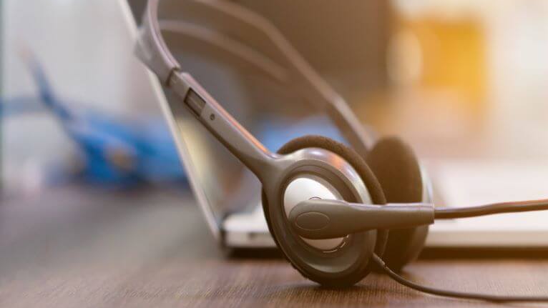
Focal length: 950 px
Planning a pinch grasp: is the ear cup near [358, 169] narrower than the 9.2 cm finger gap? Yep.
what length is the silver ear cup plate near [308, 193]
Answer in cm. 3.2 cm, roughly.
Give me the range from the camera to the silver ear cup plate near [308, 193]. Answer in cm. The depth is 36.9 cm.
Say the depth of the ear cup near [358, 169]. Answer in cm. Roughly 37.7 cm from the viewpoint.
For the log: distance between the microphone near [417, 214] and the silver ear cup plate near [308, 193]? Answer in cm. The distance is about 4.3 cm.
